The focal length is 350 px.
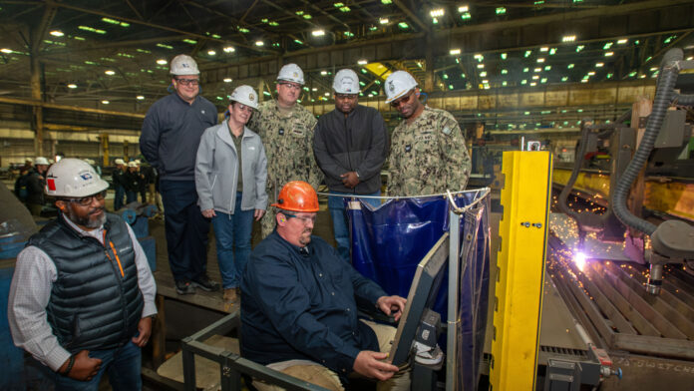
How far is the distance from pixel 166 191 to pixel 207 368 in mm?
1842

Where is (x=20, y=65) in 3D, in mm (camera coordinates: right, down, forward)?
(-16454, -6557, 17438)

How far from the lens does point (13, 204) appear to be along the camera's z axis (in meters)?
3.27

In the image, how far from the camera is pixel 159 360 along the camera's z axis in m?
3.85

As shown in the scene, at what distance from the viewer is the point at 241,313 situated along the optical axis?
2.06 meters

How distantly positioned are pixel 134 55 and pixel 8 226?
15463 millimetres

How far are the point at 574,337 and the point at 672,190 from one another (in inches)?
101

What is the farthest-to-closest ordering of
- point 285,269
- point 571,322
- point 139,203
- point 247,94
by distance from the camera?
point 139,203 → point 247,94 → point 571,322 → point 285,269

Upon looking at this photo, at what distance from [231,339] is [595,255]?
13.6 feet

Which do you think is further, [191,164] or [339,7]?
[339,7]

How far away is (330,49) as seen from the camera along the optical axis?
41.6ft

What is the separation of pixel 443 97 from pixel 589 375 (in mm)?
11769

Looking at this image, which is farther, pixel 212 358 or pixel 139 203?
pixel 139 203

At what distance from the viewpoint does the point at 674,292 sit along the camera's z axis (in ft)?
10.3

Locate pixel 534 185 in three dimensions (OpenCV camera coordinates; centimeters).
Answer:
(97, -5, 178)

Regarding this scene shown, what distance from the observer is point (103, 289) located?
6.63 feet

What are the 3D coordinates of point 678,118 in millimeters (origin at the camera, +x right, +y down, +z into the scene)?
(2711, -632, 2830)

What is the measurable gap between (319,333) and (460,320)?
2.27 ft

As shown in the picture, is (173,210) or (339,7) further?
(339,7)

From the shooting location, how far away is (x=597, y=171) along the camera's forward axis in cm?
594

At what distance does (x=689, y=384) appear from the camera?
2.26 meters

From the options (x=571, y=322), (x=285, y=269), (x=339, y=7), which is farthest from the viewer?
(x=339, y=7)

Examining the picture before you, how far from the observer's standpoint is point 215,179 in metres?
3.04
